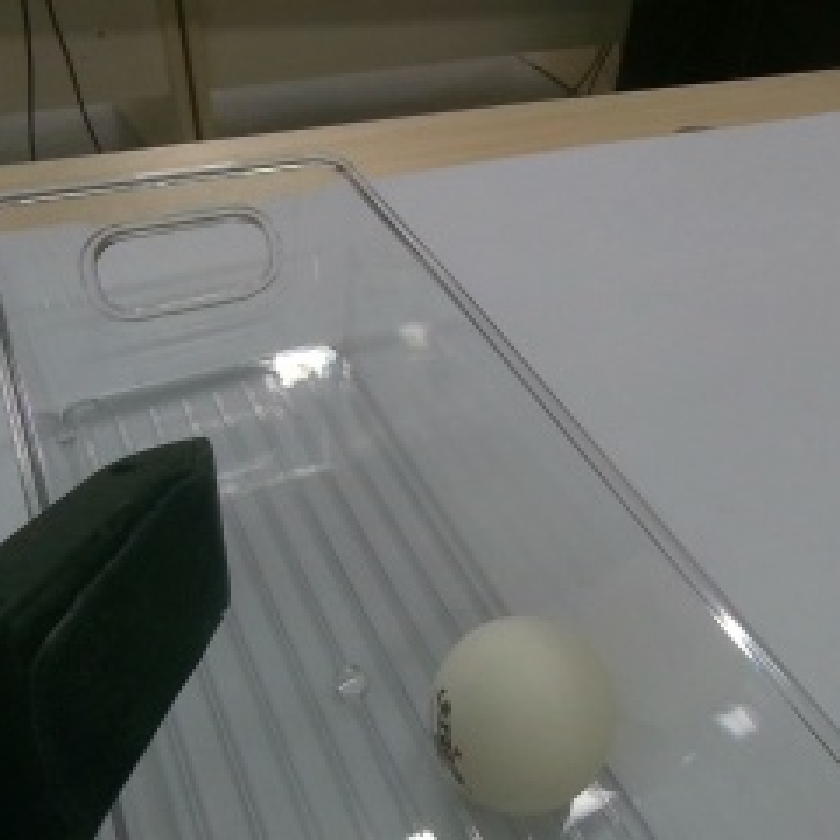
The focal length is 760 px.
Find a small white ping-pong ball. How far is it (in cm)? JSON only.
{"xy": [526, 712], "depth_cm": 15.1}
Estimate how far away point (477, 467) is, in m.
0.24
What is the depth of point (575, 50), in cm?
172.3
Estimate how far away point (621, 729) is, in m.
0.19
